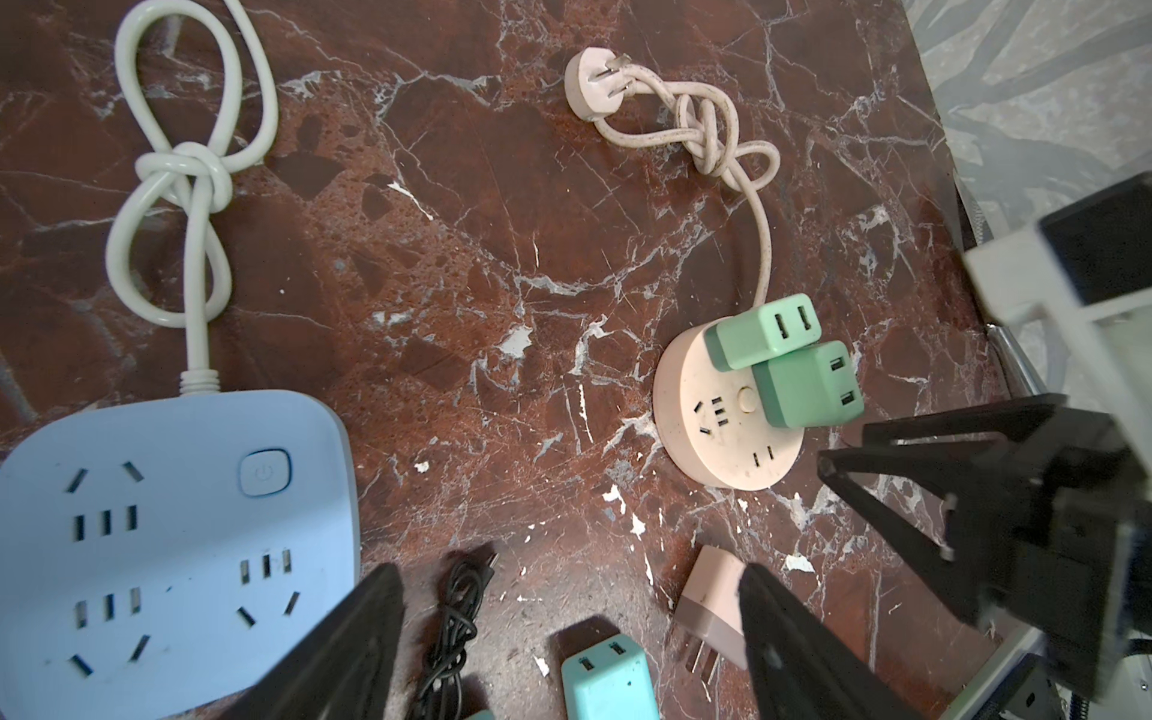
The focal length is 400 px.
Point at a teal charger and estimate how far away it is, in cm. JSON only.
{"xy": [605, 676], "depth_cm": 19.3}
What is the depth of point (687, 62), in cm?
31.9
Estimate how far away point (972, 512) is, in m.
0.15
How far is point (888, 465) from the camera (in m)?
0.18
